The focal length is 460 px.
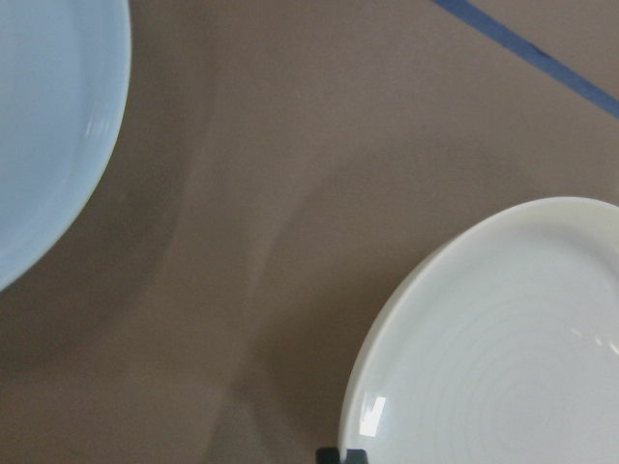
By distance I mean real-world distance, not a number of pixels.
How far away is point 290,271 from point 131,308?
0.233ft

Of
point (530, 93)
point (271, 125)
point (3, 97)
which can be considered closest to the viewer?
point (3, 97)

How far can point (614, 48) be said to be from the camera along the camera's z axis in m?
0.293

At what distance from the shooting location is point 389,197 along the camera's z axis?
23.3cm

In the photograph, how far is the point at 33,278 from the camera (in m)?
0.174

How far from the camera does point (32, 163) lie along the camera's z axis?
0.546 feet

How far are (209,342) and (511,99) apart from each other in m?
0.213

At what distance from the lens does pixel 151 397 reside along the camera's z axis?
19.1 cm

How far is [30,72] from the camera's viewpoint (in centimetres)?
16.7

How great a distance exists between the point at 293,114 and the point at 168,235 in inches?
3.14

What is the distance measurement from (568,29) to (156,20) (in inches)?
9.54

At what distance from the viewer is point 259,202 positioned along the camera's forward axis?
0.685ft

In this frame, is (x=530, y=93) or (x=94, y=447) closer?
(x=94, y=447)

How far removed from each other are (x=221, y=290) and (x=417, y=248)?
4.07 inches

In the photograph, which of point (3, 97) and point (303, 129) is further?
point (303, 129)

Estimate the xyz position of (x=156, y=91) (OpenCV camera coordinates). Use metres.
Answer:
(-0.064, -0.062, 0.190)

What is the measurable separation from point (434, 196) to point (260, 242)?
0.322 ft

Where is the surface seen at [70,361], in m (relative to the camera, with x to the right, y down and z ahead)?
(-0.094, 0.048, 0.179)

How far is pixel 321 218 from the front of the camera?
0.719 ft

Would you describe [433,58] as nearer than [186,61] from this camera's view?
No

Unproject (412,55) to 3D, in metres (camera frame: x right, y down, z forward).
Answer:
(0.054, -0.096, 0.237)

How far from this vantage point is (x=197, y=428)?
0.649 feet

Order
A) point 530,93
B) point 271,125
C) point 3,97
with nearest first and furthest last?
point 3,97
point 271,125
point 530,93
